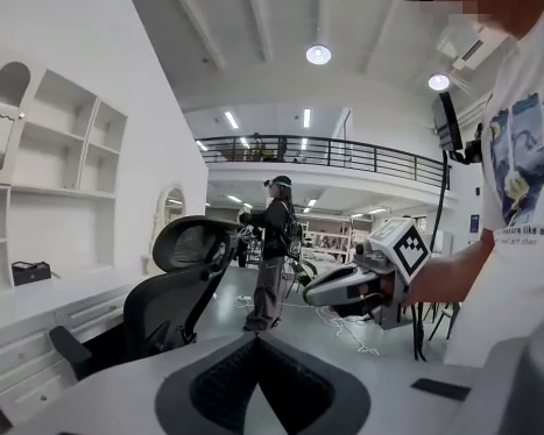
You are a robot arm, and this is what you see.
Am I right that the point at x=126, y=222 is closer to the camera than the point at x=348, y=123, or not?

yep

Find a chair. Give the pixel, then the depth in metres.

x=174, y=287, 0.37 metres

